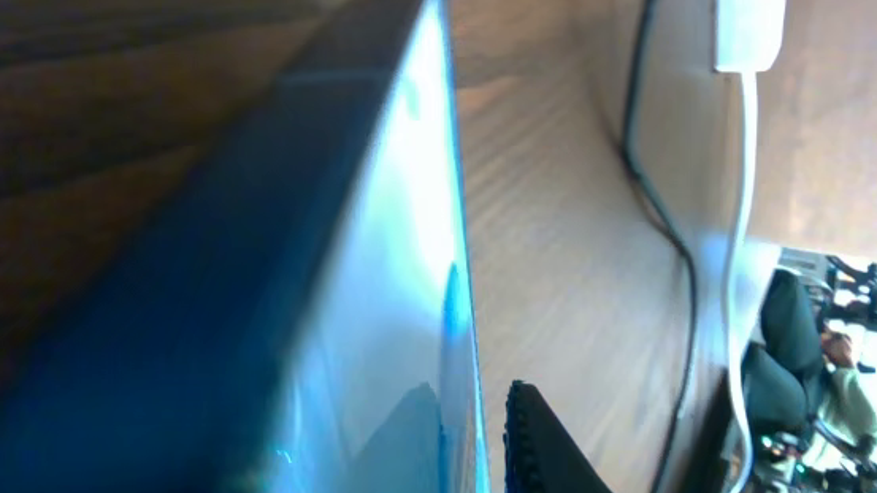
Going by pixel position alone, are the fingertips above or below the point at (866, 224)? Below
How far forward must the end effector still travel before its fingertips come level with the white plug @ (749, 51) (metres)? Around 0.235 metres
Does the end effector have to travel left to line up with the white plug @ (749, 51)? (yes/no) No
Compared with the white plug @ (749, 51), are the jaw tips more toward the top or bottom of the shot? Bottom
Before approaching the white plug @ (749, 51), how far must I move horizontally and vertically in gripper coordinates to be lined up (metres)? Right by 0.159 metres / up by 0.035 metres
